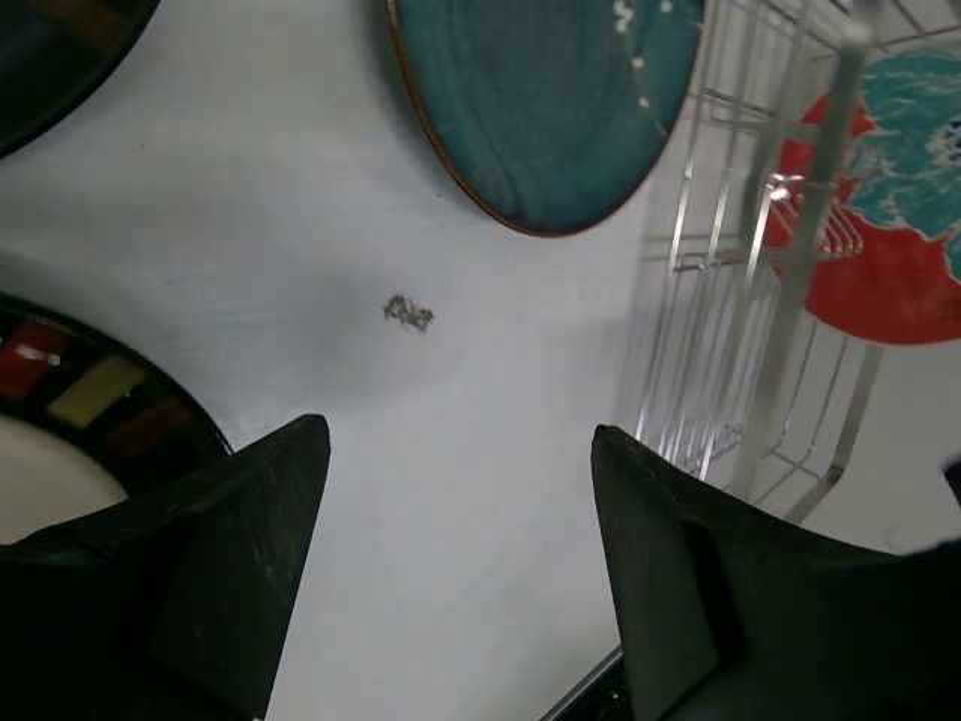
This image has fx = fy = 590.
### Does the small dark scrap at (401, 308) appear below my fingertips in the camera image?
No.

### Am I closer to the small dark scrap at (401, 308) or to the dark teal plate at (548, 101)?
The small dark scrap.

